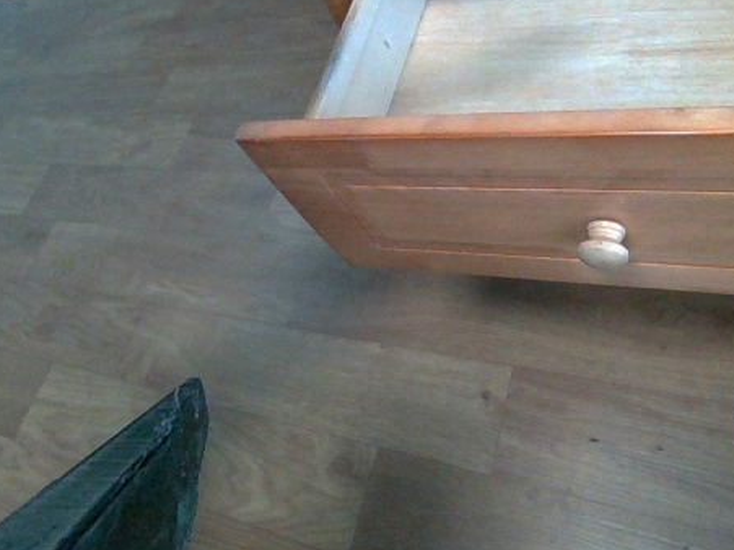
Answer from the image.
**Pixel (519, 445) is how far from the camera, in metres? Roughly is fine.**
About 0.62m.

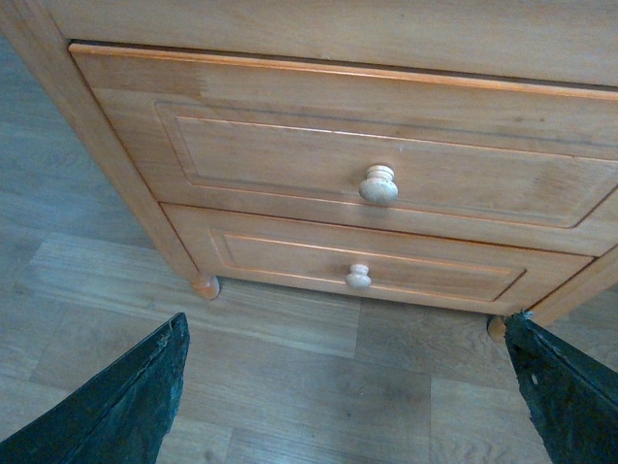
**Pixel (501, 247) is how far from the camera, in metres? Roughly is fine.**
About 0.32m.

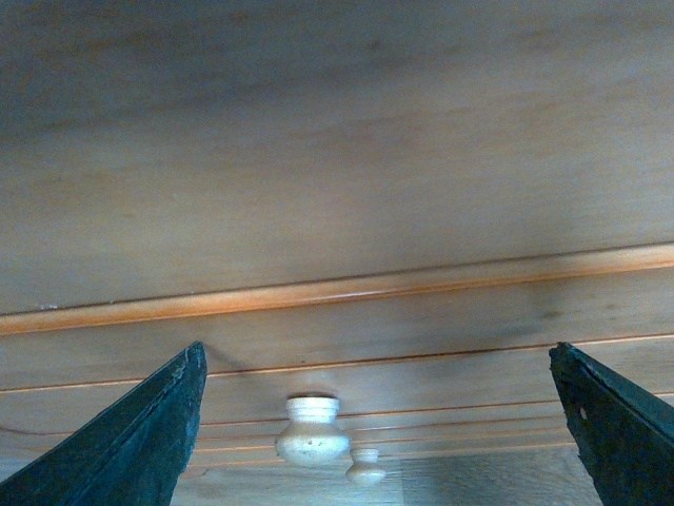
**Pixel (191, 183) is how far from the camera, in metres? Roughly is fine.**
About 0.06m.

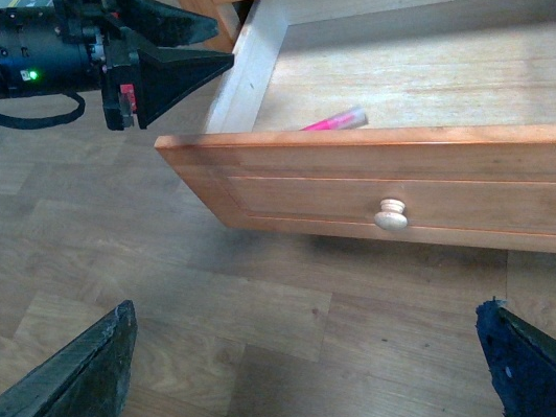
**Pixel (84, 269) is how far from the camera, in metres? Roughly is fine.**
About 0.86m.

